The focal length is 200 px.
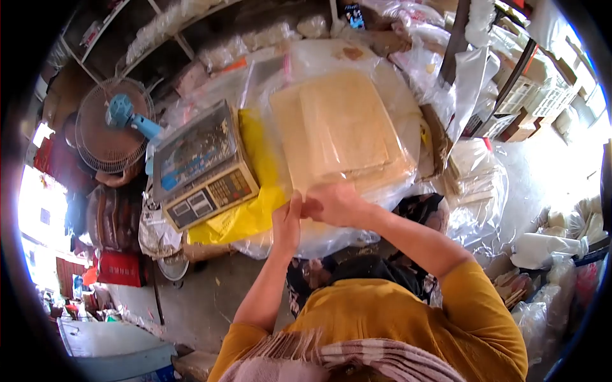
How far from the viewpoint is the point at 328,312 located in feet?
0.928

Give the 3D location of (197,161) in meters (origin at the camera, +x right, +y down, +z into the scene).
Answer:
(-0.333, -0.072, 0.466)

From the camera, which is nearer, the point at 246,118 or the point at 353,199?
the point at 353,199

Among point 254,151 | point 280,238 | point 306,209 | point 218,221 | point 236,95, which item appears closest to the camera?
point 280,238

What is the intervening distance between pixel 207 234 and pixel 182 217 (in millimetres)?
94

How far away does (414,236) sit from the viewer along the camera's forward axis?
271 millimetres

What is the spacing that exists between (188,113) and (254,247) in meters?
0.570

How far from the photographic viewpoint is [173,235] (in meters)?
0.553

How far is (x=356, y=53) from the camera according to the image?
2.125 feet

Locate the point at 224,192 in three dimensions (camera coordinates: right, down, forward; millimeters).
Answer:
(-248, 13, 482)

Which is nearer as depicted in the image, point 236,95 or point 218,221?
point 218,221

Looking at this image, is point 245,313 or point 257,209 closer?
point 245,313

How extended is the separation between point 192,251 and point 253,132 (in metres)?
0.451

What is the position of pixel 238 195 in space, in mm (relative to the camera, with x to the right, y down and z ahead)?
(-210, 21, 490)

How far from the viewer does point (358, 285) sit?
403 millimetres

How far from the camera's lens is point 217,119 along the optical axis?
1.643 ft

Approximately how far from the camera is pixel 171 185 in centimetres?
45.7

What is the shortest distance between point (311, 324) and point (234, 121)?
540 mm

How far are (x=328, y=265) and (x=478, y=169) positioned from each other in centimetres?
73.8

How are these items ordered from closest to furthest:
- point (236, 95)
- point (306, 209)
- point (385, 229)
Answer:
point (385, 229)
point (306, 209)
point (236, 95)

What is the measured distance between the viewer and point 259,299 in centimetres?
30.8

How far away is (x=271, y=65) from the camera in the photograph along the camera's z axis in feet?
2.143

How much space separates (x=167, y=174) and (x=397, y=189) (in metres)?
0.669
